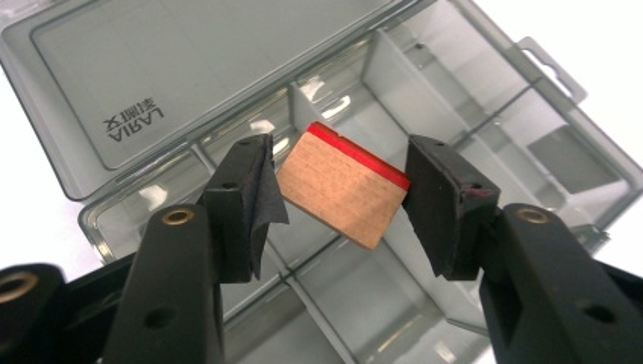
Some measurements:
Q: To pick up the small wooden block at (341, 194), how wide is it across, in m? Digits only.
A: 0.022
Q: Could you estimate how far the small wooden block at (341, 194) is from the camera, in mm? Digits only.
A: 88
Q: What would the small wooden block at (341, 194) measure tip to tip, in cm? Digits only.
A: 3.2
